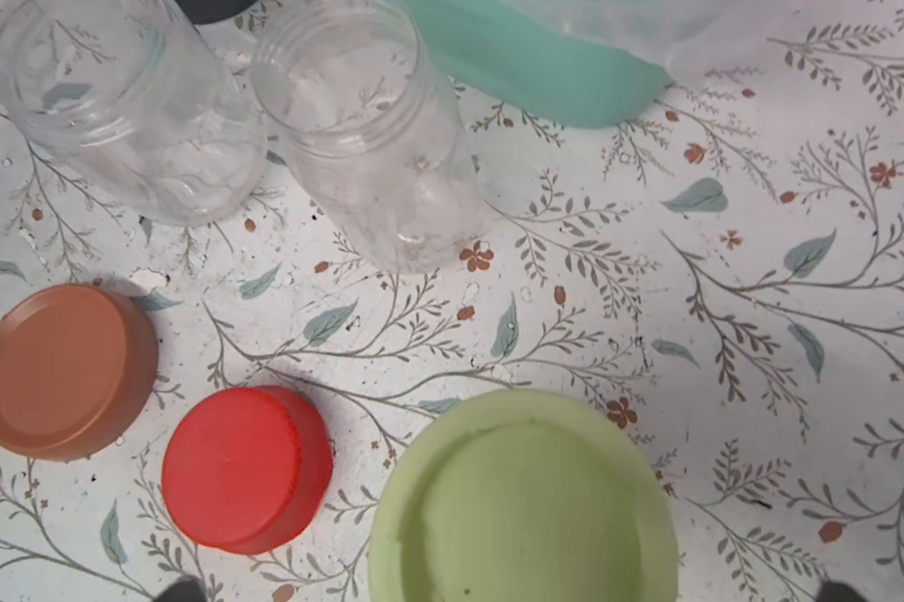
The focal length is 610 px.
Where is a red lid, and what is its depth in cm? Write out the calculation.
Pixel: (247, 453)
Opposite edges: (163, 470), (332, 470)
Apparent span = 332 - 163 = 169 px
Physical span ≈ 7.4 cm
Depth = focal length · physical span / apparent span = 610 · 7.4 / 169 = 26.7 cm
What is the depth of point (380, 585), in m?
0.155
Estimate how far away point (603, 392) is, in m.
0.303
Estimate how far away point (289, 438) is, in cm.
27.7
